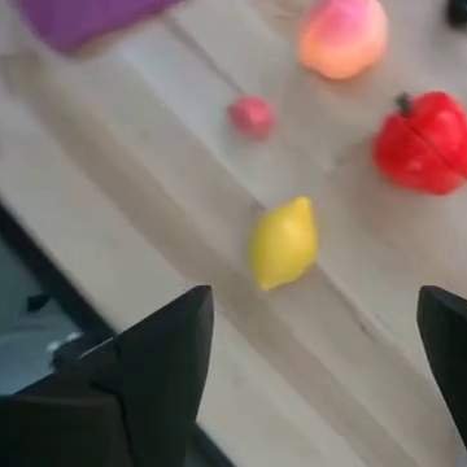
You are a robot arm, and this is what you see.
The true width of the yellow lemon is 47 millimetres.
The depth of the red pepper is 238 millimetres.
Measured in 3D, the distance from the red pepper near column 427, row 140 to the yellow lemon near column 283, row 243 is 103 millimetres.
